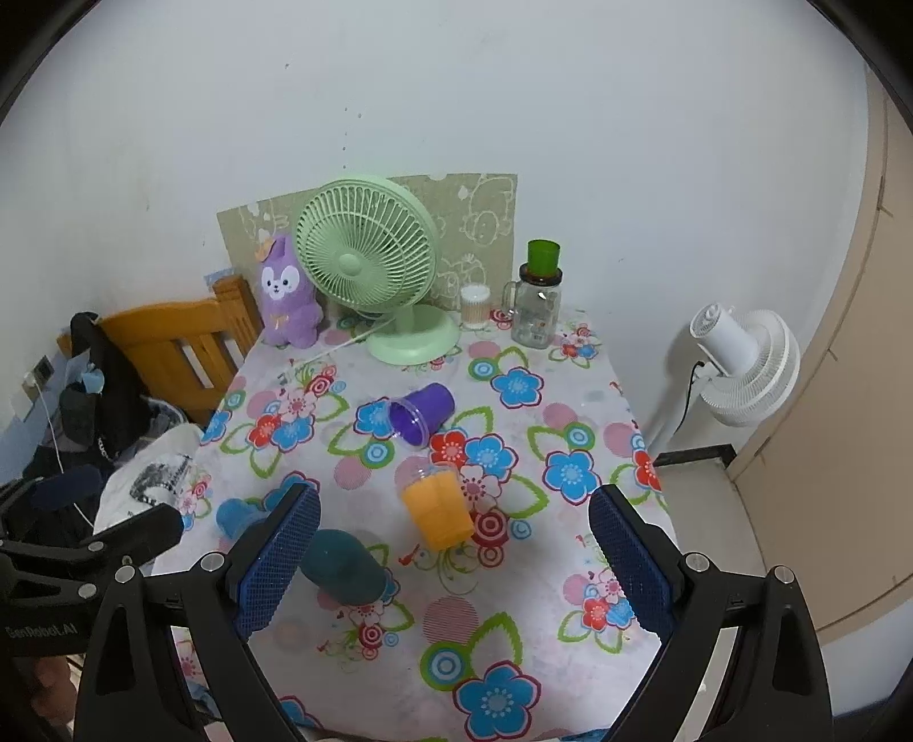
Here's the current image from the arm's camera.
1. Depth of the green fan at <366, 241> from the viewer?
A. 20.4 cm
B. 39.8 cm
B
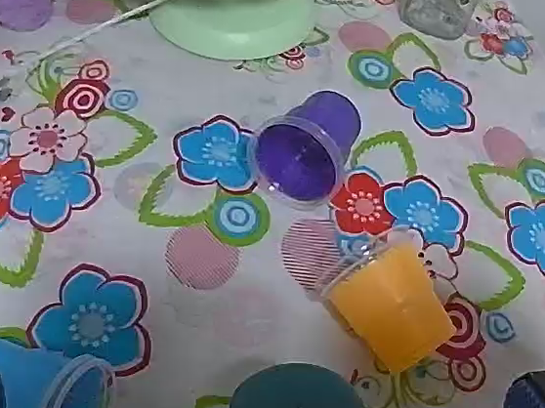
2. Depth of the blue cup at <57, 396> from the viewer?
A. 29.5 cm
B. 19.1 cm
A
